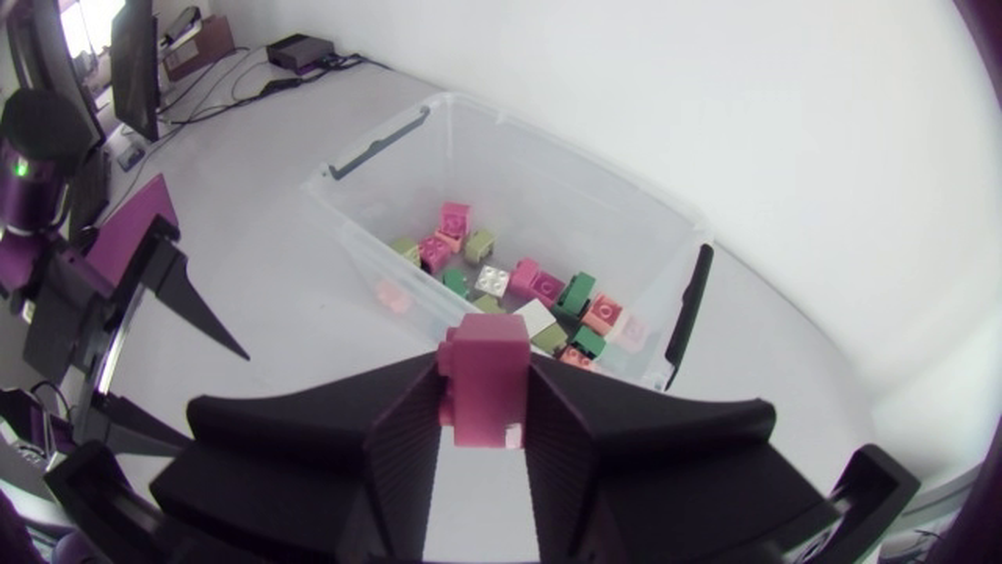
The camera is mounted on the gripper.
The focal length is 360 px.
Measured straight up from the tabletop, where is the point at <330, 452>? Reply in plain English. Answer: Its height is 30 centimeters.
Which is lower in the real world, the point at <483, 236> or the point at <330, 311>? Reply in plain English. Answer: It's the point at <330, 311>.
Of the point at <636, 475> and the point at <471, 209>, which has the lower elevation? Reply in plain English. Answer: The point at <471, 209> is lower.
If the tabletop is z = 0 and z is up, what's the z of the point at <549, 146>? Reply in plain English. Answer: Its height is 17 centimeters.
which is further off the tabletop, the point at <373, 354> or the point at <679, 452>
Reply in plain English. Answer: The point at <679, 452> is higher.
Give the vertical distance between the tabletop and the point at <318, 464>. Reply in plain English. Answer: It's 30 centimeters up.
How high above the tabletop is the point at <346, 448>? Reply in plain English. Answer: It's 30 centimeters up.
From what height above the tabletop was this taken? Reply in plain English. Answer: It's 35 centimeters up.
